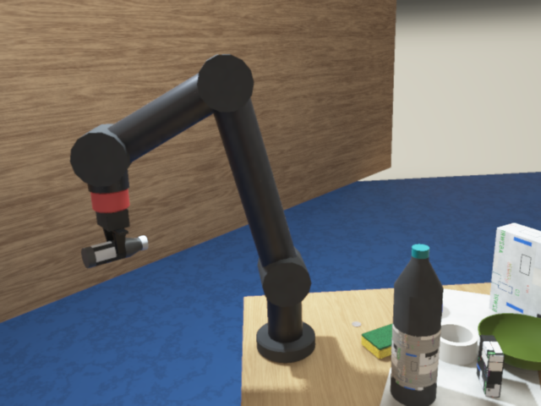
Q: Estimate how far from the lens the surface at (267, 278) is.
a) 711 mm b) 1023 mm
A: b)
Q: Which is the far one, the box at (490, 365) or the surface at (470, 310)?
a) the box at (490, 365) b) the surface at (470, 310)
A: b)
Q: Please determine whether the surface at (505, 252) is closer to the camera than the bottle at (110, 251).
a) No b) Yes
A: a)
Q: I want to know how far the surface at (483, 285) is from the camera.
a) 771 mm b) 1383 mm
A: b)
